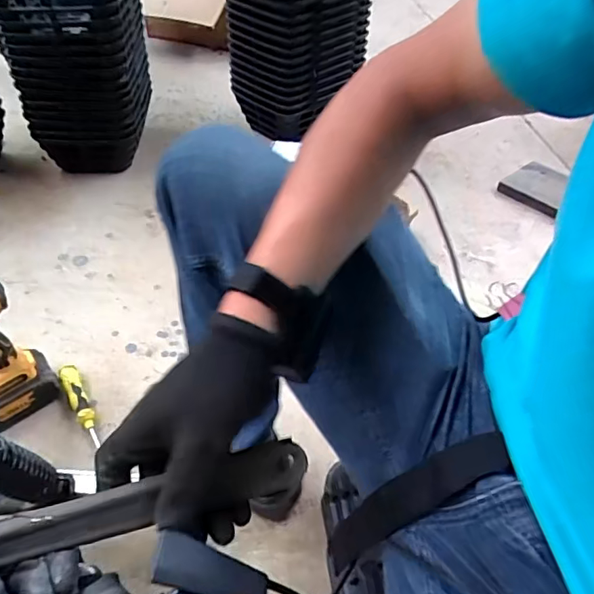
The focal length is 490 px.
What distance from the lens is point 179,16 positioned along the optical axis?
69.68 inches

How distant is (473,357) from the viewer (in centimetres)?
40.7

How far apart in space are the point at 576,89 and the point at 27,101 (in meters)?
1.142

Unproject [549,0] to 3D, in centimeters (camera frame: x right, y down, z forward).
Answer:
(12.9, -15.2, 25.2)

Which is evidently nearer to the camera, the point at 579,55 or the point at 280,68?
the point at 579,55

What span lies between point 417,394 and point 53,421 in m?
0.618

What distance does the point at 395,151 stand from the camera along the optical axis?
357 mm

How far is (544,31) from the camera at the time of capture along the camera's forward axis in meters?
0.257

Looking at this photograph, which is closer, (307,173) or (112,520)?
(112,520)

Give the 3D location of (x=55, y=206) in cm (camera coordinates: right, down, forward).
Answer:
(-58.5, -21.9, 112.4)

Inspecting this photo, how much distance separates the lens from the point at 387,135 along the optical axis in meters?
0.345

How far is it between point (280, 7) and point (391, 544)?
116.6cm

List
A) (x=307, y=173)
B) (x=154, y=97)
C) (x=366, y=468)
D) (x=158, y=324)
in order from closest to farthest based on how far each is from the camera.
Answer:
(x=307, y=173) → (x=366, y=468) → (x=158, y=324) → (x=154, y=97)

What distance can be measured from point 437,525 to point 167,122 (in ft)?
4.666

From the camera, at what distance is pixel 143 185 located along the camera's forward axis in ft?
3.869

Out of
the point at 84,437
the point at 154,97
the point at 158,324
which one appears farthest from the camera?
the point at 154,97

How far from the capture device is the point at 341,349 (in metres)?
0.428

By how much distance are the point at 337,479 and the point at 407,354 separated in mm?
314

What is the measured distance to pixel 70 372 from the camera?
77.7 centimetres

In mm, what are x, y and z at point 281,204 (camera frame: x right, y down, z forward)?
(-12, -66, 343)

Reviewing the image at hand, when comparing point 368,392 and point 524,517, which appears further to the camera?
point 368,392

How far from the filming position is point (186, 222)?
429 millimetres

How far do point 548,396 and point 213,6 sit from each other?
75.95 inches
